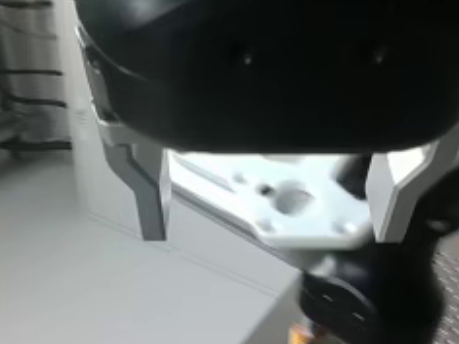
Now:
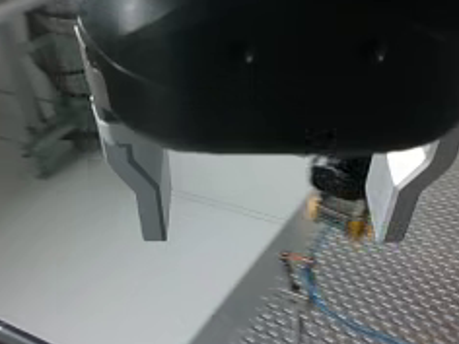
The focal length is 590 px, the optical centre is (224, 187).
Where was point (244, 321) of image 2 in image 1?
out of view
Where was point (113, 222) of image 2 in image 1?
[38, 253]
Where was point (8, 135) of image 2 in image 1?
out of view
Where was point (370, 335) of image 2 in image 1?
out of view
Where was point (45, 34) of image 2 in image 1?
out of view
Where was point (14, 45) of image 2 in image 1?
out of view
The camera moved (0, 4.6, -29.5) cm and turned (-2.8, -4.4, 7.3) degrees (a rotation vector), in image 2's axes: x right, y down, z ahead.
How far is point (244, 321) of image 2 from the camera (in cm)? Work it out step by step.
Same point in image 1: out of view, so can't triangulate
Depth by eye ≈ 71.5 cm
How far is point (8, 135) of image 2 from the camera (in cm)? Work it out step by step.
Same point in image 1: out of view, so can't triangulate
Depth by eye ≈ 279.8 cm
